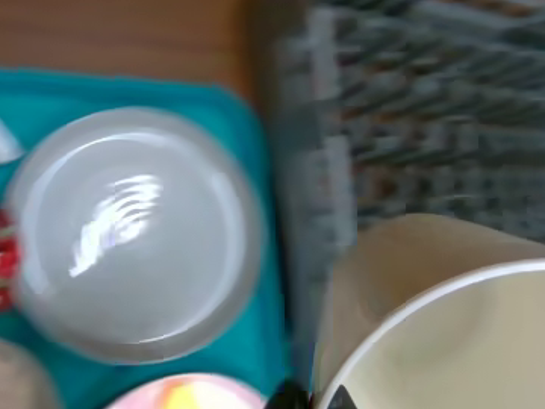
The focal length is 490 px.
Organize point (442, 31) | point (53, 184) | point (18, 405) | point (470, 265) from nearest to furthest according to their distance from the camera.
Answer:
point (470, 265) → point (18, 405) → point (53, 184) → point (442, 31)

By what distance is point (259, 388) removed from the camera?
0.41m

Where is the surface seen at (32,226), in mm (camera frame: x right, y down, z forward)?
(-161, 15, 344)

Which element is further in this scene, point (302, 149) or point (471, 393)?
point (302, 149)

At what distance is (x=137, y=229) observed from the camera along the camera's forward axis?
38.1 cm

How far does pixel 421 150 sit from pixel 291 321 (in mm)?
244

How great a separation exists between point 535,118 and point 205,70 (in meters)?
0.44

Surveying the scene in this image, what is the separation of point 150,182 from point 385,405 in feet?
0.94

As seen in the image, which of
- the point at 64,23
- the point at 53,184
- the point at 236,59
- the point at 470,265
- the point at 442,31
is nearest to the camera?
the point at 470,265

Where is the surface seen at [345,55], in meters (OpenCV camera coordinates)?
(0.073, -0.147, 0.489)

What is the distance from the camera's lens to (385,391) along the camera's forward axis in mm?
149

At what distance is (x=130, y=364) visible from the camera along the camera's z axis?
1.163 ft

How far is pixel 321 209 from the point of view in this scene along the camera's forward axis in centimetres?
37.7

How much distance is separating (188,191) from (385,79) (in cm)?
24.6

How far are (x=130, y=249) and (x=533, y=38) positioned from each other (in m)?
0.56

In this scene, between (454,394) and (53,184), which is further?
(53,184)

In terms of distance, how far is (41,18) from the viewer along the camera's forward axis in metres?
0.38

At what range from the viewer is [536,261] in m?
0.08

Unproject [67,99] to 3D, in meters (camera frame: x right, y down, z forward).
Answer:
(-0.147, -0.076, 0.371)

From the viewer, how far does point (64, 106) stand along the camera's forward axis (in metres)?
0.37

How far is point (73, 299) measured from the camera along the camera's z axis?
0.35 meters

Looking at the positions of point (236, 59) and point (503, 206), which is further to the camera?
point (503, 206)

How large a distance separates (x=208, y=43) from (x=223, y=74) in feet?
0.10
